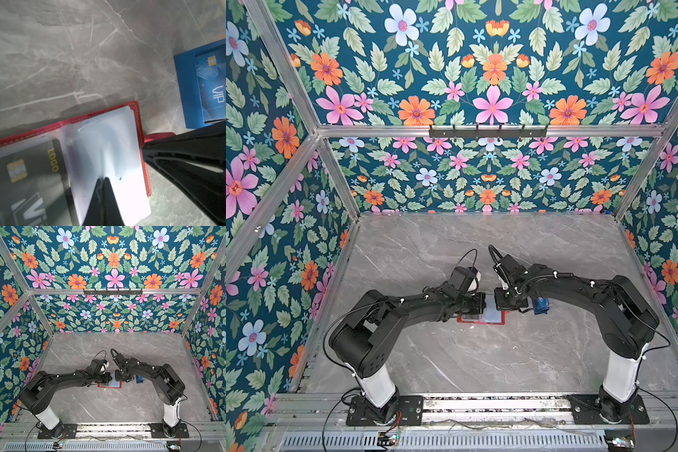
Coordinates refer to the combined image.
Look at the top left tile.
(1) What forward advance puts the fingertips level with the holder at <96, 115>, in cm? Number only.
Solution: 3.8
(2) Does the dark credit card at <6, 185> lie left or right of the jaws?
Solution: left
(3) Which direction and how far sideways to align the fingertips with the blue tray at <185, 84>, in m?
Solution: right by 0.110
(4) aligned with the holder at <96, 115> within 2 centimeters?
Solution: Nope.
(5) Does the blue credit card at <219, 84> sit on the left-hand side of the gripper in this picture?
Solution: Nope.
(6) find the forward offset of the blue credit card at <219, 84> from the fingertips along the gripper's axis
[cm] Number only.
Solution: 10.3
